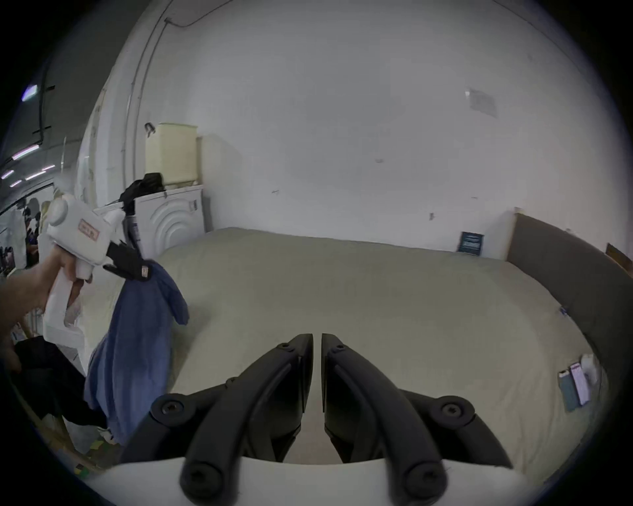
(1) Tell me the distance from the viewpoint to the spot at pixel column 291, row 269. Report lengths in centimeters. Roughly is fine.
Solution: 69 cm.
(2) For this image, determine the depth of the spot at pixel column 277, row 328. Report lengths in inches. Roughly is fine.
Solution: 16 in.
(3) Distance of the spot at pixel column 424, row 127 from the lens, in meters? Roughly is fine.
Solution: 0.77 m.
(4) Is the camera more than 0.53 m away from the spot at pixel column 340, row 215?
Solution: Yes.
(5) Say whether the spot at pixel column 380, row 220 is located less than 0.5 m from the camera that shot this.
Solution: No.
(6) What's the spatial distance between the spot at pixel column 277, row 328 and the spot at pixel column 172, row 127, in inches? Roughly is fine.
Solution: 57 in.
